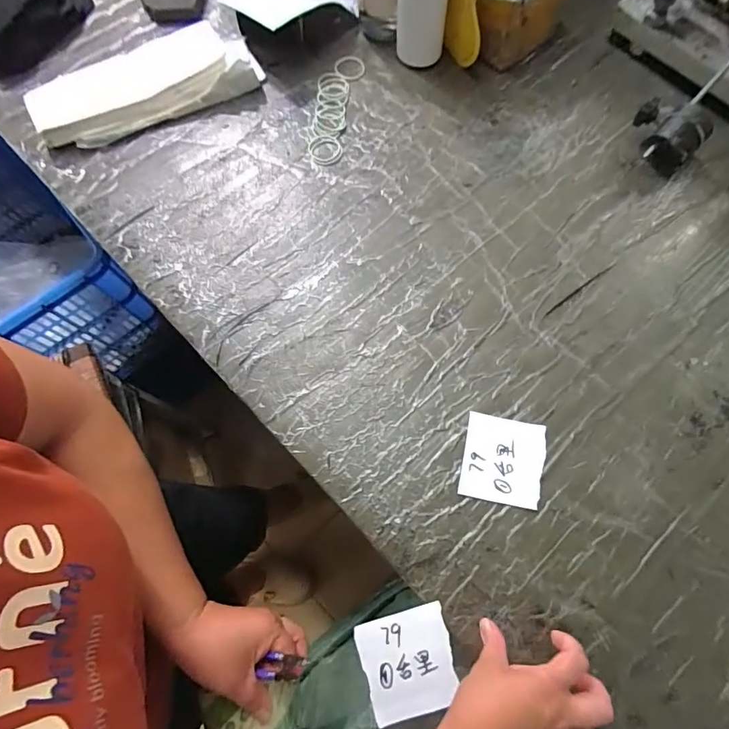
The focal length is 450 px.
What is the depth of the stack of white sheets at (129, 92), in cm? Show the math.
Endpoints: (33, 125), (247, 48)
Actual size ≈ 30.9 cm
Size in pixels = √((247 − 33)² + (125 − 48)²) = 227 px
Depth = focal length × actual size / size in pixels = 450 × 30.9 / 227 = 61.3 cm
